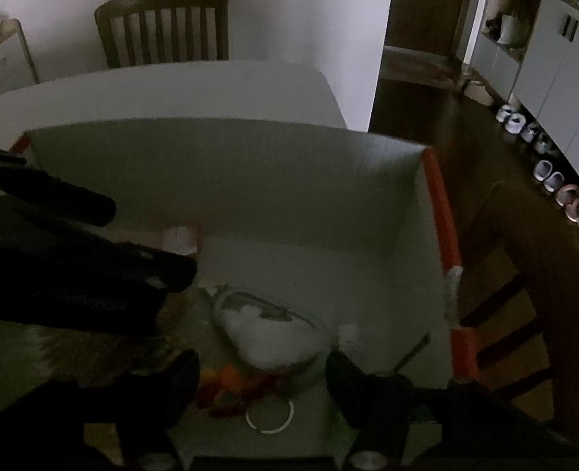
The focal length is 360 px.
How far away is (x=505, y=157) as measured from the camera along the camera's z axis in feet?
5.38

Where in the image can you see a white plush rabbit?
(272, 335)

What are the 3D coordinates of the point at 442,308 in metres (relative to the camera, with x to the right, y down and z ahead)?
(0.063, 0.028, 0.137)

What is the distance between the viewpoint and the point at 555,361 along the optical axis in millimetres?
232

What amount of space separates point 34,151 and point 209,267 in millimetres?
156

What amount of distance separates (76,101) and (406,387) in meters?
0.51

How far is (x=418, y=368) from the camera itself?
149 mm

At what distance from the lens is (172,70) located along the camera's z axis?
458 mm

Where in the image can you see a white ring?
(270, 418)

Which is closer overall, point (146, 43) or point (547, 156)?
point (146, 43)

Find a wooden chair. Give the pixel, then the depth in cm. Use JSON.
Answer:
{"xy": [166, 26], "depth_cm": 92.5}

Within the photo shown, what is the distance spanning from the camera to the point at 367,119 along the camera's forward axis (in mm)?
1247

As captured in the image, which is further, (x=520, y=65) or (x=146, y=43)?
(x=520, y=65)

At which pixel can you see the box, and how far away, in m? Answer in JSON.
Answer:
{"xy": [224, 176], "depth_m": 0.222}

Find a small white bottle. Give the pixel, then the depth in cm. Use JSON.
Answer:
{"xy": [347, 335], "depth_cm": 20.8}

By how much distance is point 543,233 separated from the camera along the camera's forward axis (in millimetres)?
276

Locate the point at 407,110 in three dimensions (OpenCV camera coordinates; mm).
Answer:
(625, -671, 1779)

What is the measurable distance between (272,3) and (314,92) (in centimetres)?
70.3

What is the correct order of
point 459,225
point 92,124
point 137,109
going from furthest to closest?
1. point 459,225
2. point 137,109
3. point 92,124

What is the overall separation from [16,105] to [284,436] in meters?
0.59

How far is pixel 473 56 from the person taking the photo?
2.09 m

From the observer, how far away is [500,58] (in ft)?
5.93

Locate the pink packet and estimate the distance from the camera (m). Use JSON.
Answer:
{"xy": [180, 236], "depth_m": 0.248}
